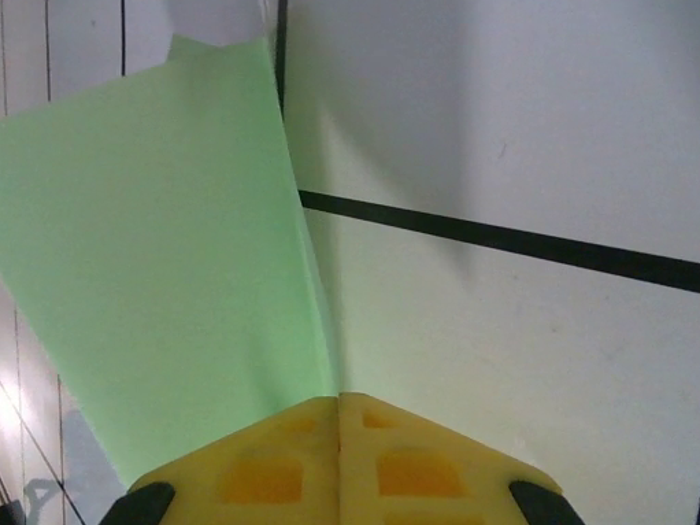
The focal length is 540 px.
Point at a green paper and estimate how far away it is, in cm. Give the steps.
Location: (132, 207)
Edge pixels: (27, 316), (297, 200)
Size in pixels = √((297 - 27)² + (316 - 200)²) = 294 px
Real size ≈ 6.1 cm
Distance from the camera = focal length · real size / size in pixels = 540 · 6.1 / 294 = 11.2 cm
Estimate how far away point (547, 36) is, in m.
0.083
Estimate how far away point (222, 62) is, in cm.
11.6
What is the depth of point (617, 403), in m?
0.080
